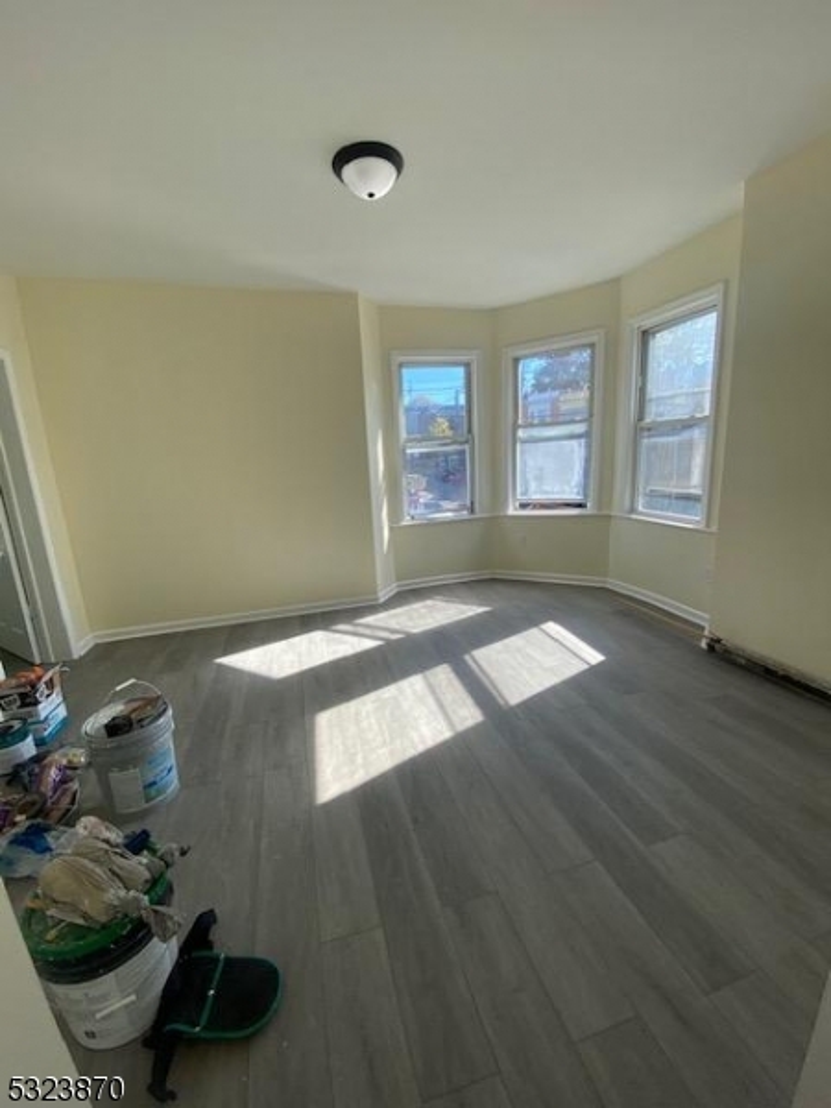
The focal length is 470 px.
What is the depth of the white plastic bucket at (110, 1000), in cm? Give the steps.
Edges: (47, 994), (177, 940)
True span: about 33.6 cm
Span in the image = sqrt((177 - 47)^2 + (994 - 940)^2) = 141 px
Depth = focal length * true span / span in the image = 470 * 33.6 / 141 = 112.0 cm
